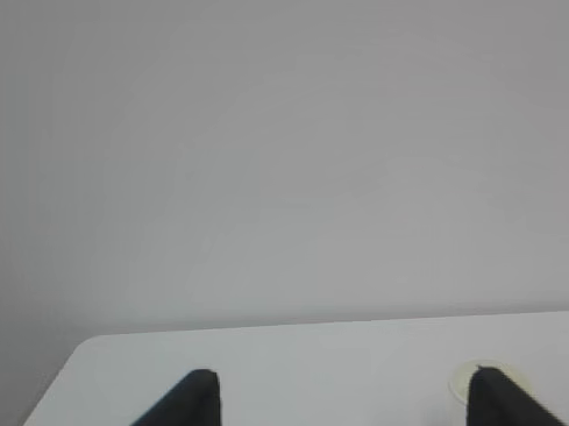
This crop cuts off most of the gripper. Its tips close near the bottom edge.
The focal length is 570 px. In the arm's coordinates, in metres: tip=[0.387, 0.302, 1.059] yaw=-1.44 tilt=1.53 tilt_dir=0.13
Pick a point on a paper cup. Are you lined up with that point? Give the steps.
Paper cup: pixel (457, 410)
Going straight down, the gripper lands: below the picture
Gap right in the picture ~ 0.106 m
Gap up in the picture ~ 0.307 m
Picture right, in the arm's axes = (cos(yaw), sin(yaw)) = (cos(-1.44), sin(-1.44)) = (0.130, -0.991)
Picture up, in the arm's axes = (-sin(yaw), cos(yaw)) = (0.991, 0.130)
Move = gap right * picture right + gap up * picture up = 0.106 * (0.130, -0.991) + 0.307 * (0.991, 0.130) = (0.318, -0.065) m
Goal = tip + move = (0.387, 0.302) + (0.318, -0.065) = (0.705, 0.237) m
Length of the move = sqrt(0.318**2 + (-0.065)**2) = 0.325 m
Lined up (within 0.02 m)? 0.325 >= 0.02, so no
